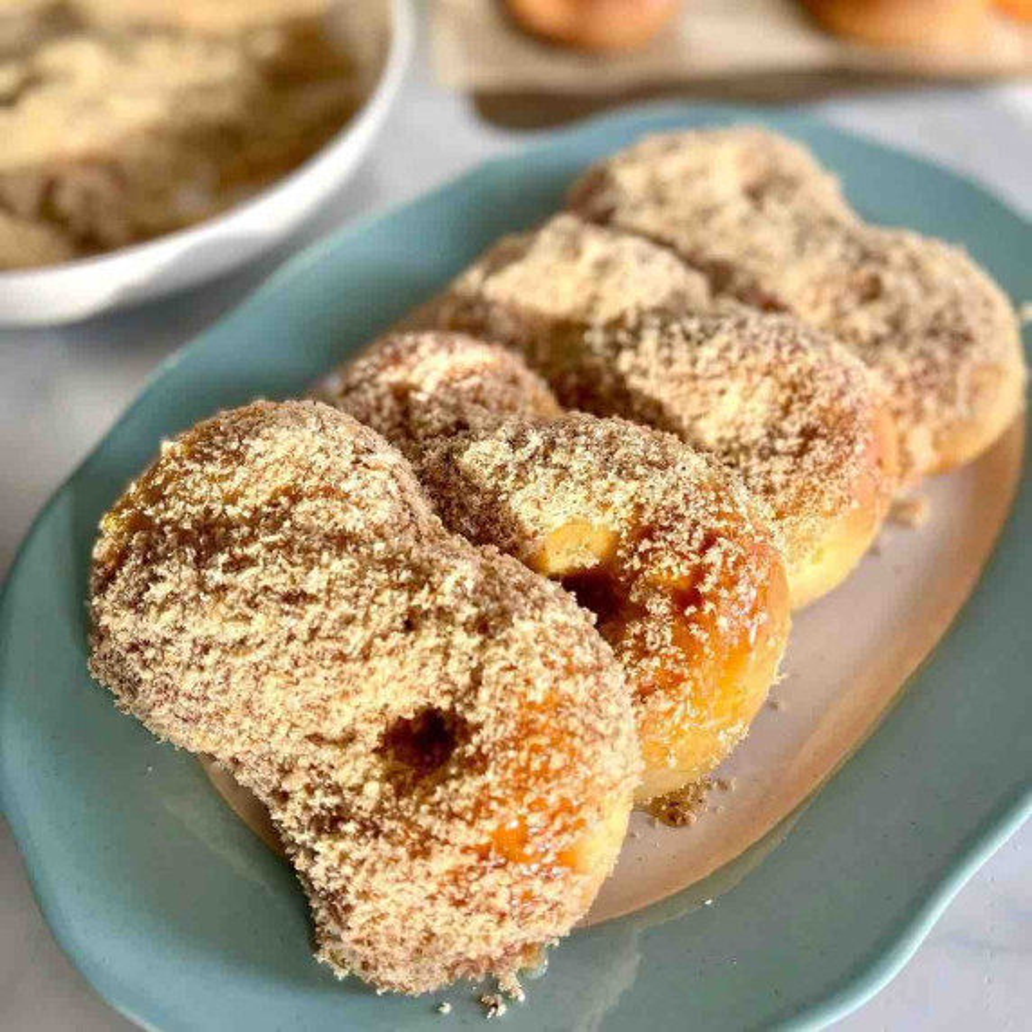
From the camera's viewpoint, is pixel x=266, y=327 closer in than the glazed donut at x=372, y=690?
no
Where along the depth axis is pixel x=31, y=771, counting from the camera (centimeters)?
33.7cm
I'd like the distance from the camera to pixel x=542, y=661. In centimeters, please.
29.6cm
How far does the camera sit from pixel x=109, y=720 (centimeters)?
34.8cm
What is the distance between pixel x=266, y=327 and the glazed donut at x=372, y=690, measured point to point (centimeters)?
15.2cm
What's the spatial distance between pixel x=542, y=661 and pixel x=109, y=720 (centimeters)?
10.3cm
